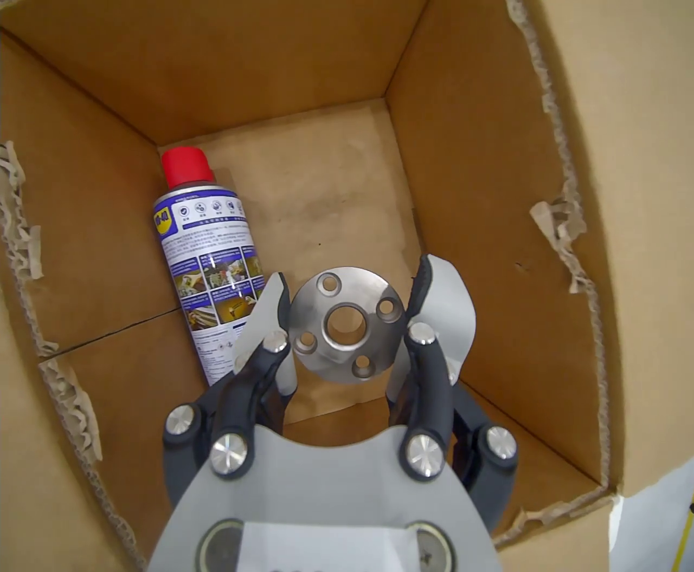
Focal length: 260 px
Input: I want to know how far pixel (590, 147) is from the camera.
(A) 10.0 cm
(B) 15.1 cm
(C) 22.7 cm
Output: A
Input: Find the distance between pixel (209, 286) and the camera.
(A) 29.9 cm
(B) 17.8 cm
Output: B
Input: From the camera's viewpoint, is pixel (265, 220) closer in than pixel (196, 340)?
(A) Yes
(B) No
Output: B
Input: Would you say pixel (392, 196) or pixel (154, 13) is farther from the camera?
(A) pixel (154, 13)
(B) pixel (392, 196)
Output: B
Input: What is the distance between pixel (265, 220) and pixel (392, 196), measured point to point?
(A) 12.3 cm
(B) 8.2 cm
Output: A
